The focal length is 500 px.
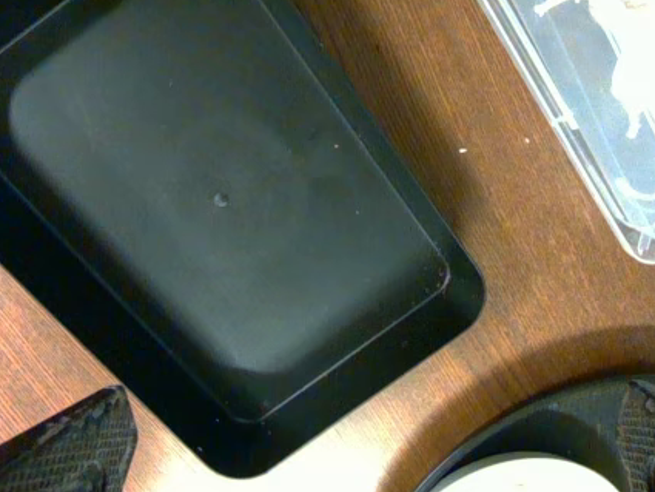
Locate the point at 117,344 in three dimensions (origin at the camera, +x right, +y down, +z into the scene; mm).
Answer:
(-114, 54, 288)

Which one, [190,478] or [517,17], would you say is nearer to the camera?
[517,17]

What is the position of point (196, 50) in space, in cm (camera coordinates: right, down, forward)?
(-6.9, -10.4, 27.2)

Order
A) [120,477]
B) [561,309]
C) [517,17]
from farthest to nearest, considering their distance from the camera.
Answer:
[561,309]
[517,17]
[120,477]

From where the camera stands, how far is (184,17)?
0.269m

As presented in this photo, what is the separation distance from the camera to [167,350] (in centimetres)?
31.3

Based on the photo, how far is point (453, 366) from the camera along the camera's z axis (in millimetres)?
327

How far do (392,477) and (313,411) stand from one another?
8.7cm

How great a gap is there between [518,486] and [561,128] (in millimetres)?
245

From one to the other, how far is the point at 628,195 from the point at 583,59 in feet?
0.304

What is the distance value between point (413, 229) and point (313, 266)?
0.065 metres

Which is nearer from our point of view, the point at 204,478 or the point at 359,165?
the point at 359,165

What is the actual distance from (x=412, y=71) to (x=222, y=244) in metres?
0.148

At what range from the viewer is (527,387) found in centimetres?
33.3

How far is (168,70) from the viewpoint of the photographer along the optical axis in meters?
0.274

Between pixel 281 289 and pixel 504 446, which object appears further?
pixel 504 446

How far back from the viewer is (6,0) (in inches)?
9.54

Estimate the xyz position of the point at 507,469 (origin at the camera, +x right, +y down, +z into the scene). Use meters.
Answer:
(0.122, 0.151, 0.330)

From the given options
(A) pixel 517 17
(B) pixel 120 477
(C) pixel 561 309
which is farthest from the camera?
(C) pixel 561 309

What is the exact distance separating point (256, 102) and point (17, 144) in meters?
0.127

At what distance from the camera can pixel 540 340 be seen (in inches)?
12.81

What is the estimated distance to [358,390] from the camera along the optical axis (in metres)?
0.299

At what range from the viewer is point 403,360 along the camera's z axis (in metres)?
0.295
